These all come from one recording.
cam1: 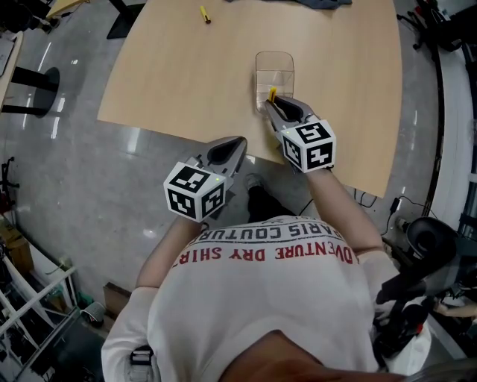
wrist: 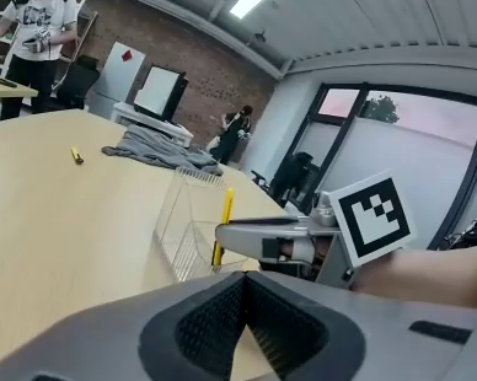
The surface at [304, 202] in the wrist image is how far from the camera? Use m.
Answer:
around 2.83 meters
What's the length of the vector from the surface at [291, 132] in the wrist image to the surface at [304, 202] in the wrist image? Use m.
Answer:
around 1.40 meters
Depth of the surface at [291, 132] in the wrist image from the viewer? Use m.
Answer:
around 3.34 meters
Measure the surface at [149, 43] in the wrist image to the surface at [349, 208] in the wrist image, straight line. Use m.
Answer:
around 4.22 meters
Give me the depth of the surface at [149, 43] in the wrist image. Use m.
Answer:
around 2.76 meters
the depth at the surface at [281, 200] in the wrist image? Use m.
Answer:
around 2.49 meters
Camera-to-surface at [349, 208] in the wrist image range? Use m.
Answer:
around 0.13 meters
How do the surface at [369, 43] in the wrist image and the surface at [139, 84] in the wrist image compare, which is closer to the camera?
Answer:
the surface at [369, 43] in the wrist image
